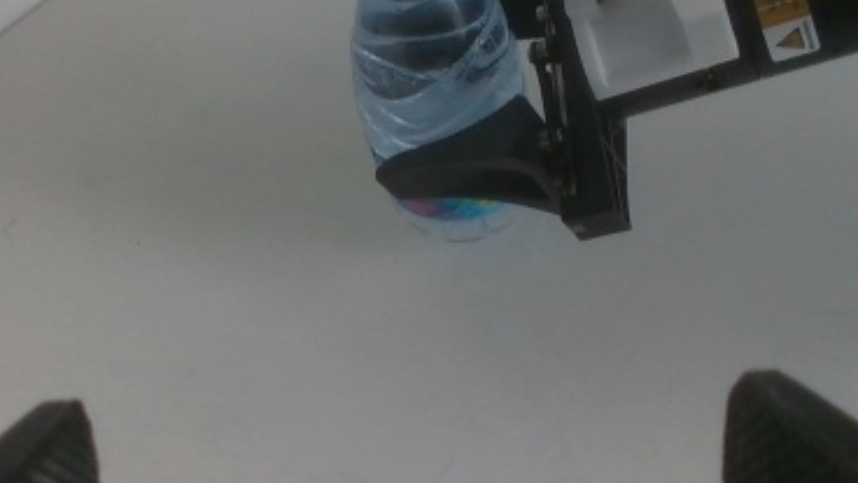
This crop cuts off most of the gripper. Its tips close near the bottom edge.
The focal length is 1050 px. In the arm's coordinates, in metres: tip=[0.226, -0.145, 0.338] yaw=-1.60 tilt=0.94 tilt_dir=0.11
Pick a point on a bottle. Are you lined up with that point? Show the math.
Bottle: pixel (432, 38)
Spot straight below the gripper: below the image
Offset right in the image ≈ -0.016 m
Offset up in the image ≈ 0.195 m
Image right, in the arm's axes = (cos(yaw), sin(yaw)) = (cos(-1.60), sin(-1.60)) = (-0.029, -1.000)
Image up, in the arm's axes = (-sin(yaw), cos(yaw)) = (1.000, -0.029)
Move = offset right × image right + offset up × image up = -0.016 × (-0.029, -1.000) + 0.195 × (1.000, -0.029) = (0.195, 0.010) m
Target = tip + move = (0.226, -0.145) + (0.195, 0.010) = (0.421, -0.135) m
Distance to move = √(0.195² + 0.010²) = 0.195 m
Lined up (within 0.02 m)? 0.195 ≥ 0.02, so no
